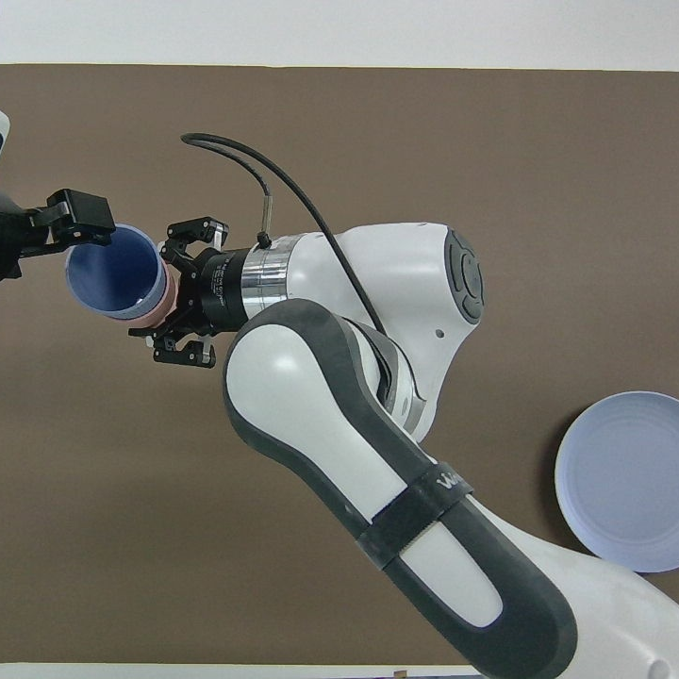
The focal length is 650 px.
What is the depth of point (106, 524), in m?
0.836
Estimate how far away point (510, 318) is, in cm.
86.0
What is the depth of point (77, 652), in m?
0.815
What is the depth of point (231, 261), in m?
0.551
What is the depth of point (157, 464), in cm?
84.1
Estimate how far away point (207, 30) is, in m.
0.913
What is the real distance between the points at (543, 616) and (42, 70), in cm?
88.6
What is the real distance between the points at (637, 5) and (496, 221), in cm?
37.9
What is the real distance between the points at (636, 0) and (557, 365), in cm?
53.6
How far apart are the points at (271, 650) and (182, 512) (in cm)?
20.4
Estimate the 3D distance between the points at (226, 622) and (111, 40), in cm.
80.4
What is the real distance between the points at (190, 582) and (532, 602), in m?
0.582
